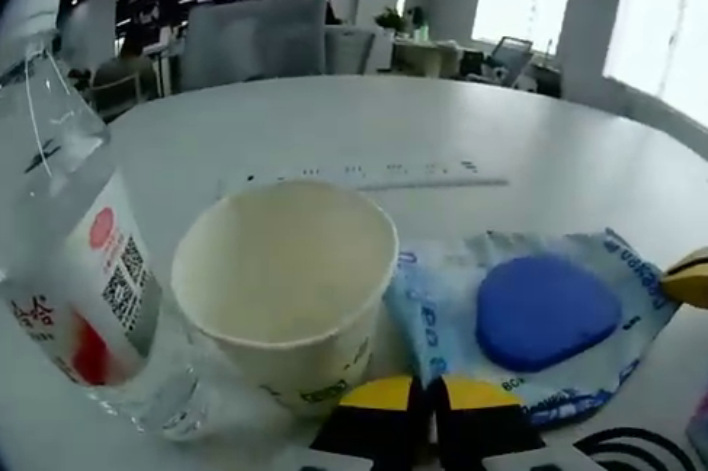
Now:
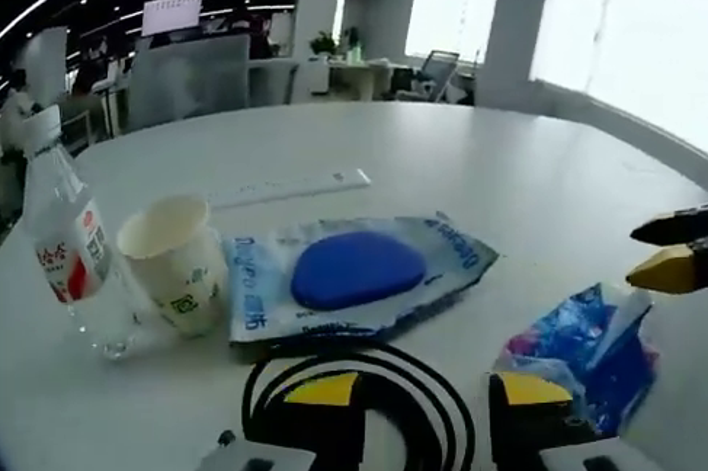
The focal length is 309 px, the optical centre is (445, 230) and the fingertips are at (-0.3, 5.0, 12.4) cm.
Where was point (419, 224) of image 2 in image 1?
[597, 247]
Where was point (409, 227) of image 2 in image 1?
[587, 250]
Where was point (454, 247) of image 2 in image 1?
[642, 282]
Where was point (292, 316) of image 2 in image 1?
[498, 386]
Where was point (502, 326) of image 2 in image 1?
[682, 376]
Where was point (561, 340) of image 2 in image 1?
out of view
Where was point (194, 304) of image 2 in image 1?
[342, 388]
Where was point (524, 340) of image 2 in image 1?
out of view
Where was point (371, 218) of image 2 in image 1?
[543, 234]
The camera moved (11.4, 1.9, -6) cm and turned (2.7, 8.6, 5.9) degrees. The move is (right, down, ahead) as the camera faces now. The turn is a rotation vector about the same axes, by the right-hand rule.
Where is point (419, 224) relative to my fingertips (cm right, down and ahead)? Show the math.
In image 1: (597, 247)
Lens distortion: too large to triangulate
Depth by eye: about 30.0 cm
Right of the camera = (x - centre x) * depth / focal length = (419 - 445) * 30.0 / 309 = -2.5 cm
Down from the camera = (y - centre y) * depth / focal length = (224 - 230) * 30.0 / 309 = -0.6 cm
Offset = (right, down, depth) - fingertips = (-2.5, -0.6, 30.0) - (-0.3, 5.0, 12.4) = (-2.2, -5.6, 17.6) cm
Is that point where the fingertips would close? no
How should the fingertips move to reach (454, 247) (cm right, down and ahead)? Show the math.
In image 1: (642, 282)
Lens distortion: too large to triangulate
Depth by eye: about 27.5 cm
Right of the camera = (x - centre x) * depth / focal length = (454 - 445) * 27.5 / 309 = 0.8 cm
Down from the camera = (y - centre y) * depth / focal length = (247 - 230) * 27.5 / 309 = 1.5 cm
Offset = (right, down, depth) - fingertips = (0.8, 1.5, 27.5) - (-0.3, 5.0, 12.4) = (1.1, -3.5, 15.1) cm
Is that point where the fingertips would close? no
